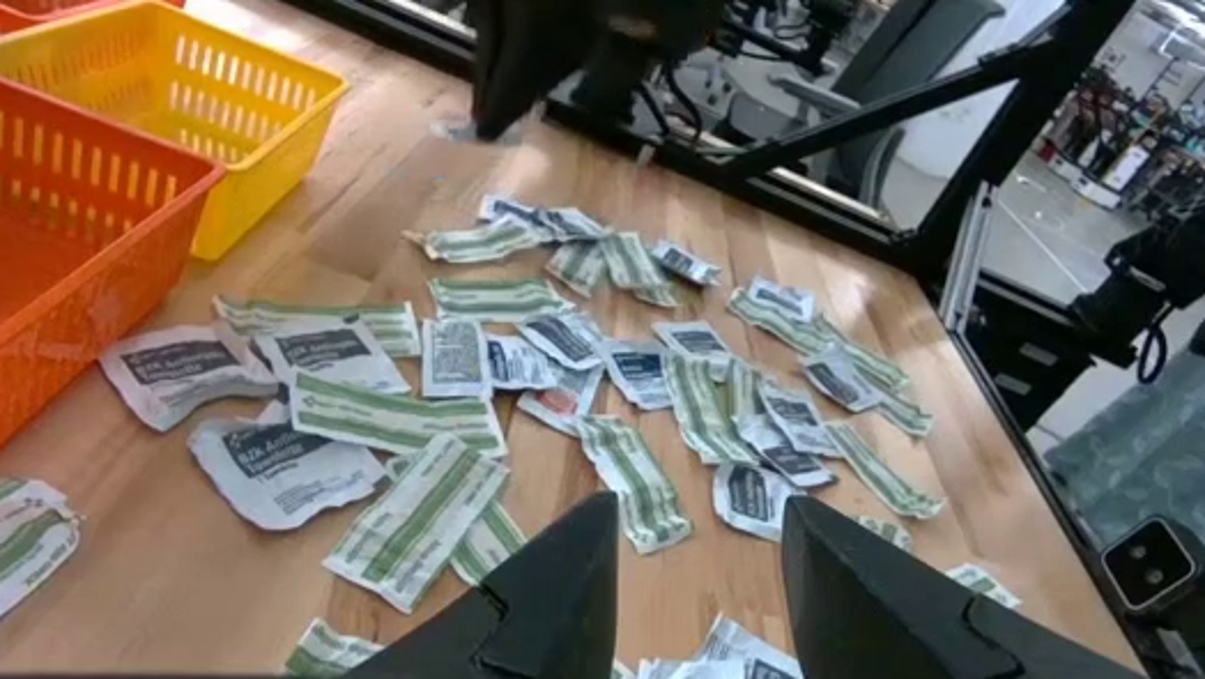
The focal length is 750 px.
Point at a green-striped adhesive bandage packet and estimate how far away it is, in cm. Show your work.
Position in the image: (389, 555)
Opposite edges: (385, 495), (455, 547)
Apparent size = √((455 - 385)² + (547 - 495)²) = 87 px
True size ≈ 3.4 cm
Distance from the camera = focal length × true size / apparent size = 750 × 3.4 / 87 = 29.3 cm
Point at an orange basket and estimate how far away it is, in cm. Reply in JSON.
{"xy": [47, 199], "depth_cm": 31.0}
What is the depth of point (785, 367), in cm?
51.0
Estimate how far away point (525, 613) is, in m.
0.070
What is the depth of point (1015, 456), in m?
0.548
